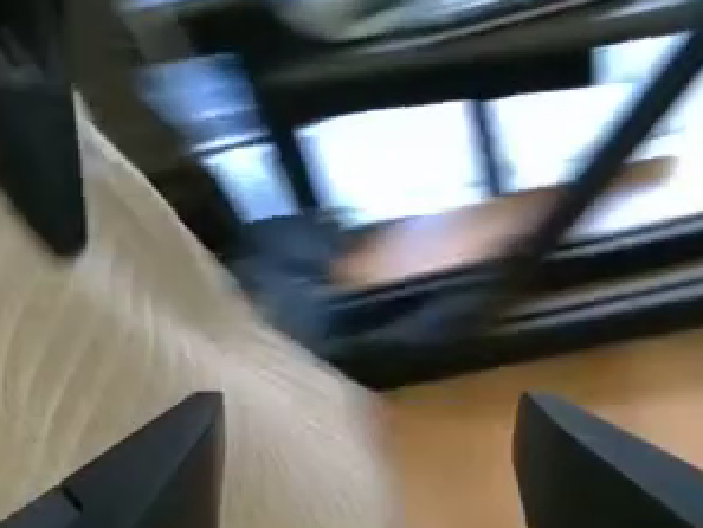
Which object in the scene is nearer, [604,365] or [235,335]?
[235,335]

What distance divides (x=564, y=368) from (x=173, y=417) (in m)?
0.337

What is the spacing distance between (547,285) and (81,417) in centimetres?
32.4

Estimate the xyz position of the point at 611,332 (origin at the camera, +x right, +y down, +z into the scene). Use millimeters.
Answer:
(135, 36, 408)

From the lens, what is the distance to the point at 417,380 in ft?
1.385

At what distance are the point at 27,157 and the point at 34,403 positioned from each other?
4.9 centimetres

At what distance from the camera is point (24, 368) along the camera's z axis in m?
0.150

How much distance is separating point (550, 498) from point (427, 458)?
11.31 inches

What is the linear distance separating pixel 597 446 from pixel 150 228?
0.362 feet

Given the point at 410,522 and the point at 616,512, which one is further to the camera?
the point at 410,522

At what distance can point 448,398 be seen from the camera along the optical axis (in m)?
0.407

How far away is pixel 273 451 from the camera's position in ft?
0.512

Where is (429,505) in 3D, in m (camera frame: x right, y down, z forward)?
(0.035, 0.110, 0.347)

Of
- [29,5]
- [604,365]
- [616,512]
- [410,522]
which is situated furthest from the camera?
[604,365]

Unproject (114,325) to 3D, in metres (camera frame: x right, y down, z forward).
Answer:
(-0.048, 0.012, 0.151)

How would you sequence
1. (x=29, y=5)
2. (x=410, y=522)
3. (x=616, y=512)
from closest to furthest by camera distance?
(x=616, y=512) → (x=29, y=5) → (x=410, y=522)

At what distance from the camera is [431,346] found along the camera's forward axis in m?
0.409

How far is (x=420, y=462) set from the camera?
1.215 feet

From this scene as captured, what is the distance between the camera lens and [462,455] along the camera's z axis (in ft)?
1.208

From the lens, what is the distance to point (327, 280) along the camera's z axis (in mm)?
510

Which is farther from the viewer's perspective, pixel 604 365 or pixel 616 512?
pixel 604 365

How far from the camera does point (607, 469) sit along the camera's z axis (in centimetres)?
8.0

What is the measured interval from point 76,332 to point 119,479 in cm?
8.1
